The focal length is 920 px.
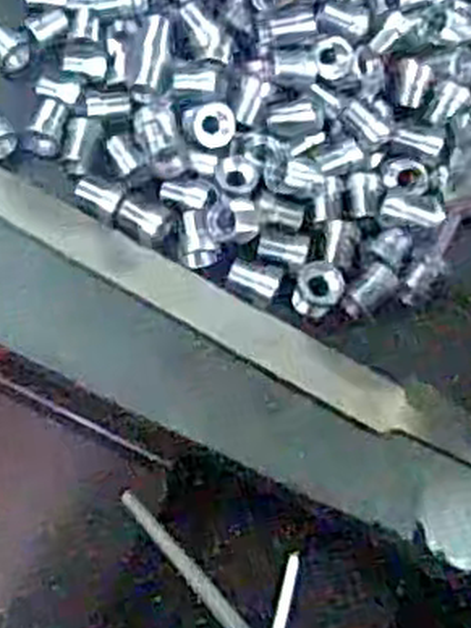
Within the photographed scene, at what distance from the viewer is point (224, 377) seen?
42.7 centimetres

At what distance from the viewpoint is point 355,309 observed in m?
0.439

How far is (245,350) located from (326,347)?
37 millimetres

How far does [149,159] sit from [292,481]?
161mm

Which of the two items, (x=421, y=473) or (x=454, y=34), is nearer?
(x=421, y=473)

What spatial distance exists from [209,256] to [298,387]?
0.072 m

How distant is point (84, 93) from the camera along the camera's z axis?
446 millimetres

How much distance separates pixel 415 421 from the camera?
425 millimetres

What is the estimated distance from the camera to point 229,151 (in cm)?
44.4

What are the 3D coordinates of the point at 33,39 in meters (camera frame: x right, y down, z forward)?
(-0.106, -0.143, 0.459)

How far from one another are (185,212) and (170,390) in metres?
0.084

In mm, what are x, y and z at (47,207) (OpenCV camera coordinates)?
(-91, -51, 436)

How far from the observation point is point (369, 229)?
1.464 ft

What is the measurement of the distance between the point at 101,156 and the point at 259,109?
3.20 inches

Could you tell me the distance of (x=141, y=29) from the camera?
464 millimetres

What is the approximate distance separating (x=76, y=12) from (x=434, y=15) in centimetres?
18.8

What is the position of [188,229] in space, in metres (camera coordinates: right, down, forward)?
(-0.022, -0.040, 0.434)

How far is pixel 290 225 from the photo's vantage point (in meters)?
0.440

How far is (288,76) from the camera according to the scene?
44.3 cm
